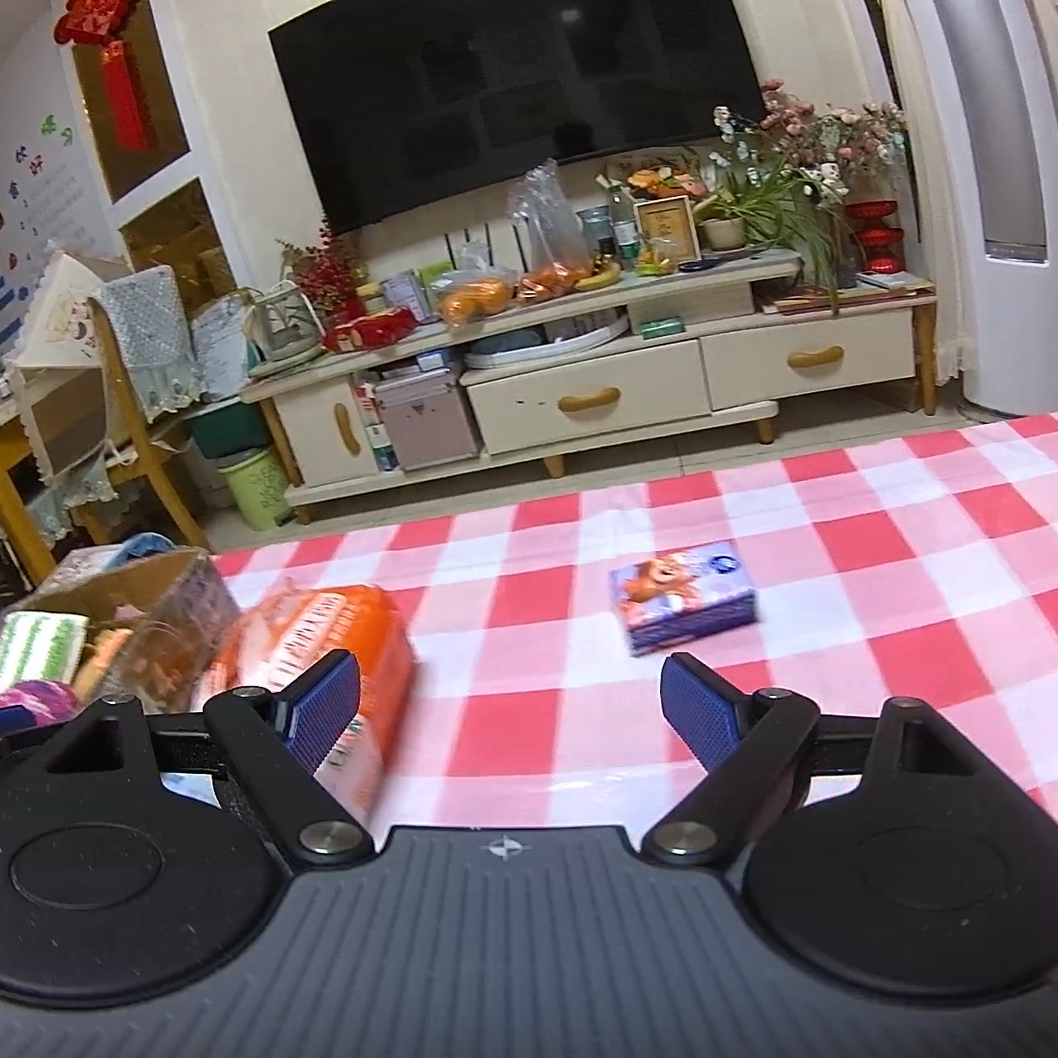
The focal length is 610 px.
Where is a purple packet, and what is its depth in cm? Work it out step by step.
Pixel: (680, 596)
Opposite edges: (618, 615), (749, 576)
Size in pixels = sqrt((749 - 618)^2 + (615 - 576)^2) = 137 px
Physical size: about 7.0 cm
Distance from the camera = focal length * physical size / size in pixels = 610 * 7.0 / 137 = 31.2 cm
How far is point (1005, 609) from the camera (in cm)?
23.0
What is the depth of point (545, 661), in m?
0.318
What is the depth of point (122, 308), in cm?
128.1
